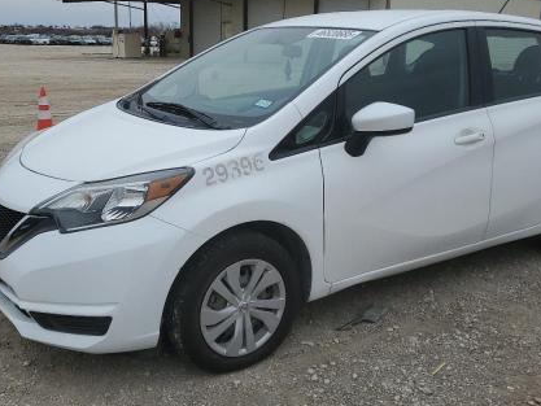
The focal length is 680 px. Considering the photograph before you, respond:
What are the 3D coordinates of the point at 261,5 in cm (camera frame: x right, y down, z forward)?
(-41, -901, 3105)

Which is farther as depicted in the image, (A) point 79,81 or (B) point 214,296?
(A) point 79,81

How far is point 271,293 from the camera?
331 centimetres

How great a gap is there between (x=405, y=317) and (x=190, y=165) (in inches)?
64.5

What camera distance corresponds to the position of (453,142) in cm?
381

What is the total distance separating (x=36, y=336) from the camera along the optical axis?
303 cm

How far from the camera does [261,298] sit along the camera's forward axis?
10.7 ft

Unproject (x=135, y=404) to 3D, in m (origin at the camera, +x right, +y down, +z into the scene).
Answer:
(-0.60, 0.89, 3.06)

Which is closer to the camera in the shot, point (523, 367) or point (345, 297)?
point (523, 367)

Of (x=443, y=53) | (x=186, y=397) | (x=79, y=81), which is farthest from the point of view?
(x=79, y=81)

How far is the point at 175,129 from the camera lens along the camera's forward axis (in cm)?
339

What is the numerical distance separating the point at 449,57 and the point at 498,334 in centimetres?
160

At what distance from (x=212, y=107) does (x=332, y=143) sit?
0.71 metres

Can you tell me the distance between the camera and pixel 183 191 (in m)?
2.97

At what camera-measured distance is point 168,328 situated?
311 centimetres

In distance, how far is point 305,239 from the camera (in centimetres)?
332

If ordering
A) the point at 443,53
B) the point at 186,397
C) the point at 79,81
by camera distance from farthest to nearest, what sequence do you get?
the point at 79,81 > the point at 443,53 > the point at 186,397

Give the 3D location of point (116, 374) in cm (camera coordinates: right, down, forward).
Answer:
(-74, 82, 329)

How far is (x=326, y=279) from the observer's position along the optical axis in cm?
349

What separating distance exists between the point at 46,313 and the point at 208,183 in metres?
0.89

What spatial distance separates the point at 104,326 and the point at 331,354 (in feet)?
3.88

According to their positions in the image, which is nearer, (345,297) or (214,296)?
(214,296)

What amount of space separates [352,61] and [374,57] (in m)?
0.16
